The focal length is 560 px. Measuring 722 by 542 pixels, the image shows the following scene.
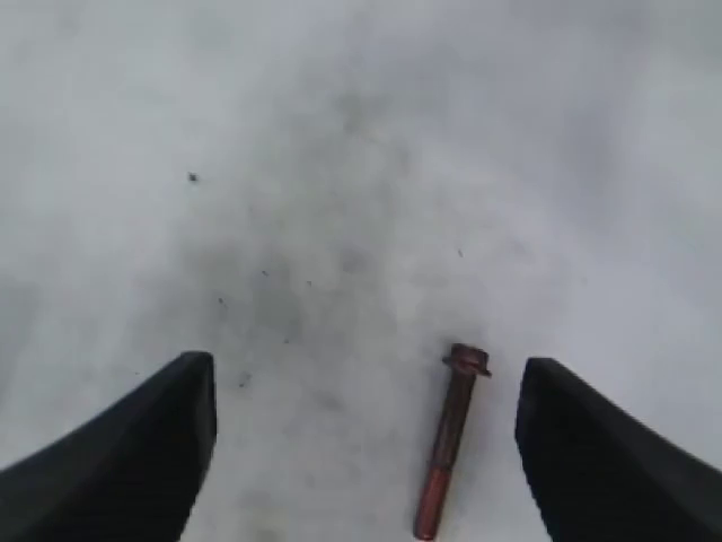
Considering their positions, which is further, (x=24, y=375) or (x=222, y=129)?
(x=222, y=129)

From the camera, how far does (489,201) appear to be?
25.7 cm

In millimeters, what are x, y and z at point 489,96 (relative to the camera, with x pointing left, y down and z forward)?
(-62, -73, 273)

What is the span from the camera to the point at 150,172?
25.4 cm

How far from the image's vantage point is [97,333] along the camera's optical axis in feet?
0.765

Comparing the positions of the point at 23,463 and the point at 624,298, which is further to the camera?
the point at 624,298

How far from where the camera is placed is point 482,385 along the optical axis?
0.768ft

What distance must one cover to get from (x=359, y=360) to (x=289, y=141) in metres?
0.106

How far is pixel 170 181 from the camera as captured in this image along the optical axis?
0.830ft

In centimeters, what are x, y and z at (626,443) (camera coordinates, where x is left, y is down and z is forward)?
(-3.9, 2.9, 8.4)

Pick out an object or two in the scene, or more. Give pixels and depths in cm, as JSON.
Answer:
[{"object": "copper bolt", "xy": [451, 442], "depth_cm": 21.6}, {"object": "white cloth", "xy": [340, 169], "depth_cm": 25.8}]

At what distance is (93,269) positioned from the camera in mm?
240

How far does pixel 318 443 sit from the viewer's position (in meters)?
0.225

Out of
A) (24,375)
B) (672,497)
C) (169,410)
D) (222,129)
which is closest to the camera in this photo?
(672,497)

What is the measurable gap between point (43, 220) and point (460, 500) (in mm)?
212

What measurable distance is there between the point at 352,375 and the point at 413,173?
9.6 centimetres

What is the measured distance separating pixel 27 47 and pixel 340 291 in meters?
0.191

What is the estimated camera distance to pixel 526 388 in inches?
4.57
